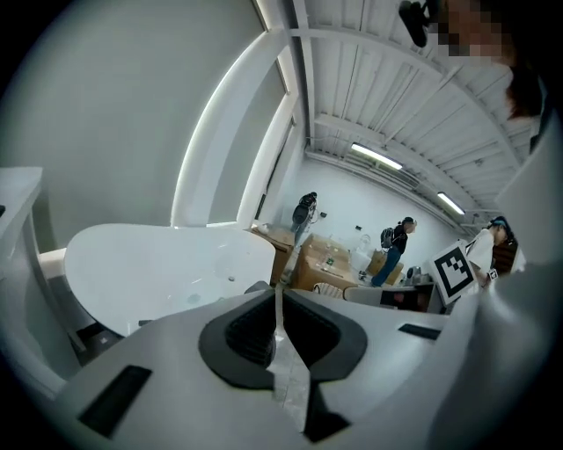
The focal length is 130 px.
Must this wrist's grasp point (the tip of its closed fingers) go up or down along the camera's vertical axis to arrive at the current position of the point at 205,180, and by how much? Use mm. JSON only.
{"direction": "up", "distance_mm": 362}

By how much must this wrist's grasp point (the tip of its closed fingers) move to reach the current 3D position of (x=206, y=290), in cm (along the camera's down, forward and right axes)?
(42.1, 72.3, -51.7)

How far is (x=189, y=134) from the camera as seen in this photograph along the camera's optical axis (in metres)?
0.701

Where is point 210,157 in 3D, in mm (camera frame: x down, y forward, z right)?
(-459, 794, -452)

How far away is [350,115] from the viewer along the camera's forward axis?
181.6 centimetres

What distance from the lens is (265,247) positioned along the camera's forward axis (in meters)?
1.200

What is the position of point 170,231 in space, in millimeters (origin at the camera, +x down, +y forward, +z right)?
(39, 641, -613)

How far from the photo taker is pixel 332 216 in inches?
142.47

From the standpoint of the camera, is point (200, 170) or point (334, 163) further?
point (334, 163)

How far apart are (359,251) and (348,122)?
3.078 metres

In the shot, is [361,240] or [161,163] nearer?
[161,163]

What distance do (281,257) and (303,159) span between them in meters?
3.227

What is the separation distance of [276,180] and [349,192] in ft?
7.503

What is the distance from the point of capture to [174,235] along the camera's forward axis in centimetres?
67.3

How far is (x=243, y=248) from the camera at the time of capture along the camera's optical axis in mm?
1235

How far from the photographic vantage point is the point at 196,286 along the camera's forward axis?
2.674ft

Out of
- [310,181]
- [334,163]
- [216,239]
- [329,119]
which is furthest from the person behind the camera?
[310,181]

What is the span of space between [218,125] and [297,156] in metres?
2.472

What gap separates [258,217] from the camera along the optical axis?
2634 mm

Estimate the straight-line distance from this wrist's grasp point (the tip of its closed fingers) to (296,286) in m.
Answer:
1.291

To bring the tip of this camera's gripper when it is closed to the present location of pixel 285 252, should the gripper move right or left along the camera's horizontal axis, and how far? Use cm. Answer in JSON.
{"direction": "right", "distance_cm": 7.4}

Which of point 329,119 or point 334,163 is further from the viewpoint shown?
point 334,163

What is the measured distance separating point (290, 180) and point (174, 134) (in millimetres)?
2708

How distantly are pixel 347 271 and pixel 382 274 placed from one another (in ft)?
5.361

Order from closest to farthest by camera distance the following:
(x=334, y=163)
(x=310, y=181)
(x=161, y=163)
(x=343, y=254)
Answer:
(x=161, y=163), (x=343, y=254), (x=334, y=163), (x=310, y=181)

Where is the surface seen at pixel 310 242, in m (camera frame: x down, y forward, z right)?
(0.212, 1.580, 0.403)

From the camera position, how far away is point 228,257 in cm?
116.8
